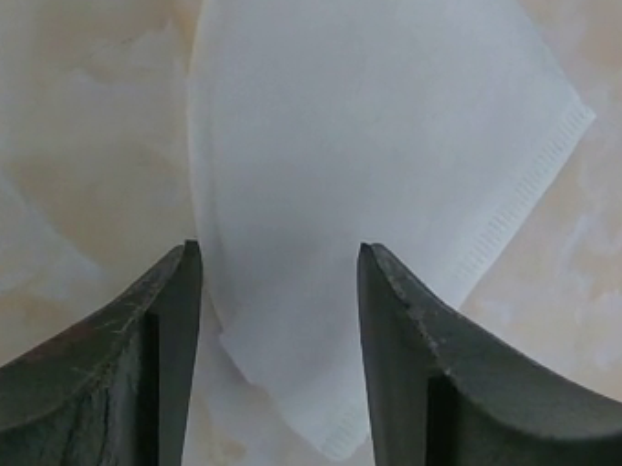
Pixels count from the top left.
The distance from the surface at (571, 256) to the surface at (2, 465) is 0.191 metres.
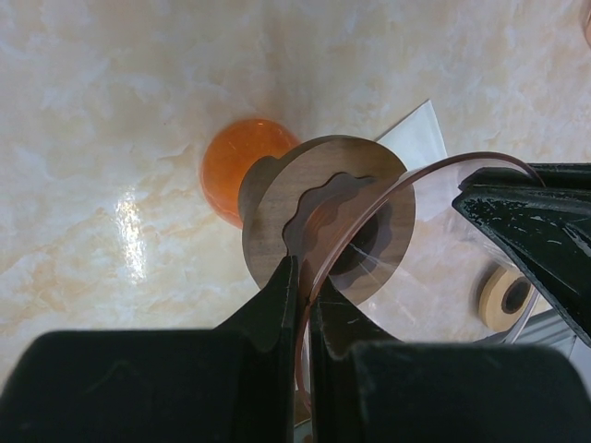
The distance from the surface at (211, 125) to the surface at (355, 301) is 0.171 metres.
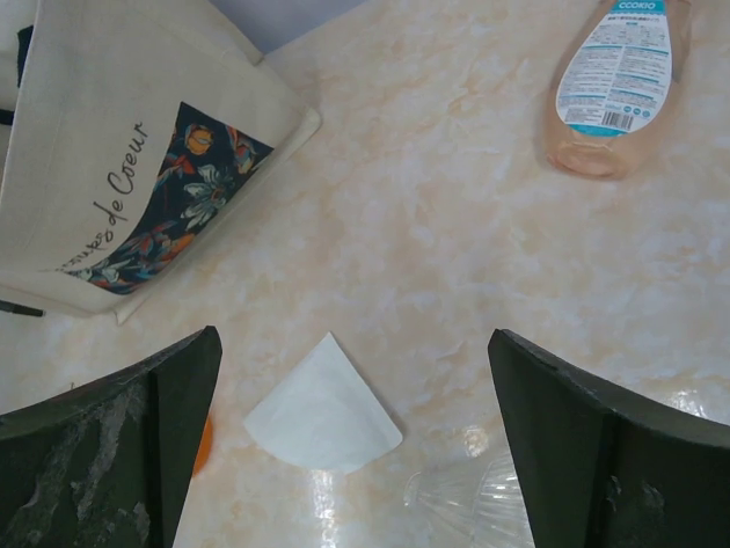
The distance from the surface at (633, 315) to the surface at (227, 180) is 0.358 metres.
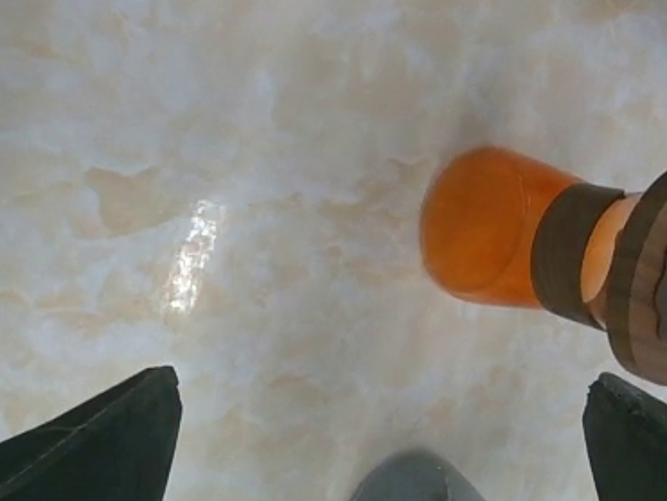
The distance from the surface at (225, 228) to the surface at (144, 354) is 0.068 metres.
